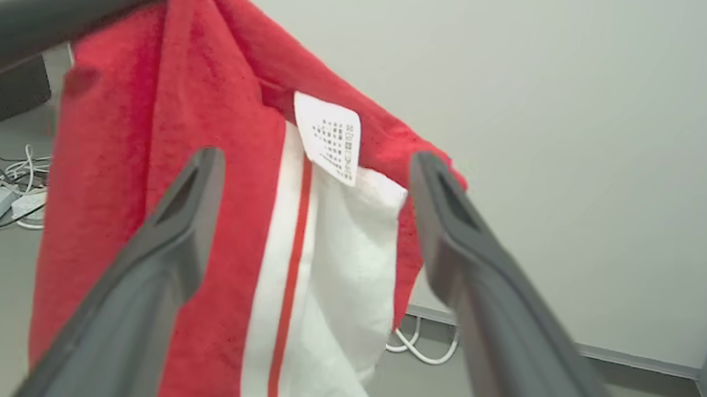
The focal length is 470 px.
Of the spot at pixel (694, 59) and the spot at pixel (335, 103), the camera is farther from the spot at pixel (694, 59).
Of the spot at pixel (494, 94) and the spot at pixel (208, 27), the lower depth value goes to the spot at pixel (208, 27).
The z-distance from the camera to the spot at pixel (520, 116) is 56.8 cm.
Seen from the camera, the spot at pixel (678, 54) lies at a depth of 48.9 cm.
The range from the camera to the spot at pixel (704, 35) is 47.4 cm.
